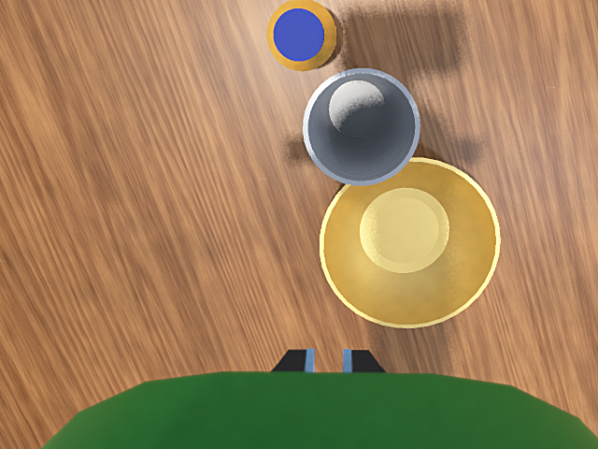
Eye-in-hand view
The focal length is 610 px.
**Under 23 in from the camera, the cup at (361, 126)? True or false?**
True

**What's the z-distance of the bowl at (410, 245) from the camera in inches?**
19.3 in

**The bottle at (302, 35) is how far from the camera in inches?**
14.2 in

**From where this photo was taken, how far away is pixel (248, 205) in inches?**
19.4 in

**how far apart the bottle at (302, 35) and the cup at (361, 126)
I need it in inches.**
4.7 in

